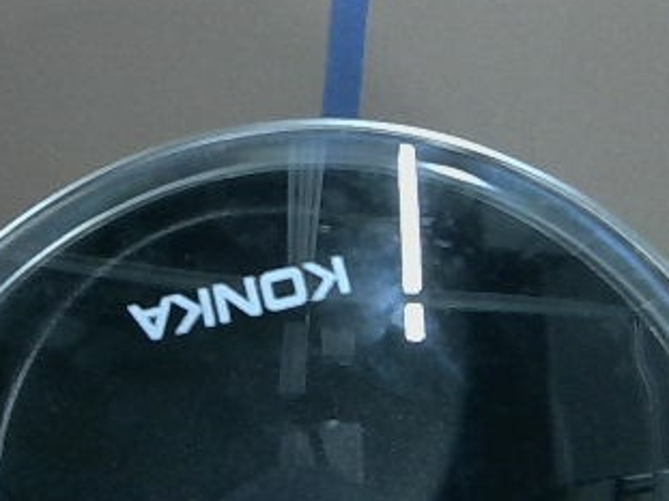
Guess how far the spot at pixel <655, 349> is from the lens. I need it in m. Depth: 0.212 metres.
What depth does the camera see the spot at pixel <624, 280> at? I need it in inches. Approximately 8.2 inches.
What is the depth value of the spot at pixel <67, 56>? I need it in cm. It's about 25.6 centimetres away.
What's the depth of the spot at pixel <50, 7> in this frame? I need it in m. It's 0.255 metres away.
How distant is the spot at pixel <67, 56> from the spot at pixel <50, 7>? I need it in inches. It's about 0.6 inches.
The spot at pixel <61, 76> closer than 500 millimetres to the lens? Yes.
